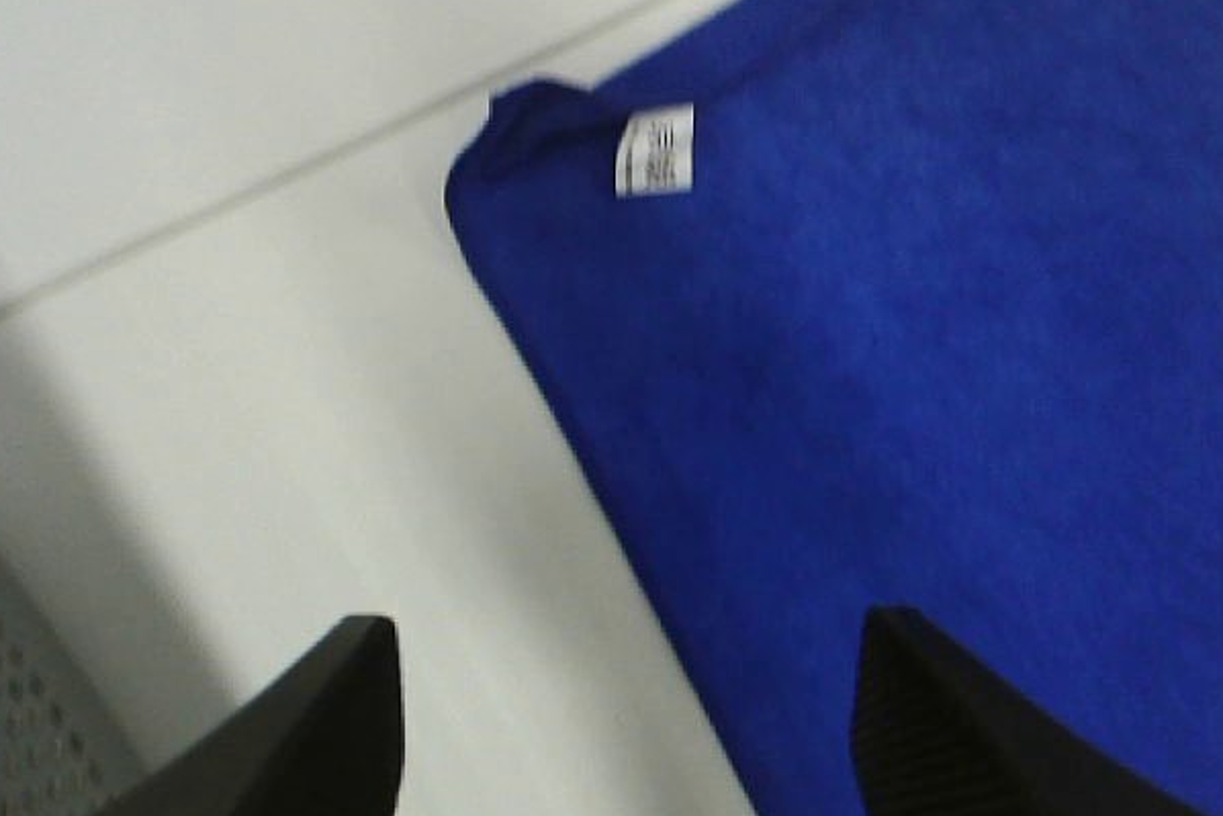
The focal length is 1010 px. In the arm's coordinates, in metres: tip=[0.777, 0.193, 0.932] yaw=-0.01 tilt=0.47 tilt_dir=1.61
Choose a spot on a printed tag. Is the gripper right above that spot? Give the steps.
Printed tag: pixel (653, 166)
Going straight down, the gripper lands at: (626, 586)
Offset right in the picture: about 0.008 m
Offset up in the picture: about 0.139 m
Picture right, in the arm's axes = (cos(yaw), sin(yaw)) = (cos(-0.01), sin(-0.01)) = (1.000, -0.010)
Picture up, in the arm's axes = (-sin(yaw), cos(yaw)) = (0.010, 1.000)
Move = offset right * picture right + offset up * picture up = 0.008 * (1.000, -0.010) + 0.139 * (0.010, 1.000) = (0.009, 0.139) m
New position = tip + move = (0.777, 0.193) + (0.009, 0.139) = (0.786, 0.332) m
Distance to move = sqrt(0.009^2 + 0.139^2) = 0.139 m
Lined up (within 0.02 m)? 0.139 >= 0.02, so no
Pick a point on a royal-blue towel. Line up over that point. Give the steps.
Royal-blue towel: pixel (939, 356)
Going straight down, the gripper lands at: (626, 586)
Offset right in the picture: about 0.101 m
Offset up in the picture: about 0.075 m
Picture right, in the arm's axes = (cos(yaw), sin(yaw)) = (cos(-0.01), sin(-0.01)) = (1.000, -0.010)
Picture up, in the arm's axes = (-sin(yaw), cos(yaw)) = (0.010, 1.000)
Move = offset right * picture right + offset up * picture up = 0.101 * (1.000, -0.010) + 0.075 * (0.010, 1.000) = (0.102, 0.074) m
New position = tip + move = (0.777, 0.193) + (0.102, 0.074) = (0.879, 0.267) m
Distance to move = sqrt(0.102^2 + 0.074^2) = 0.126 m
Lined up before the move (within 0.02 m)? 0.126 >= 0.02, so no
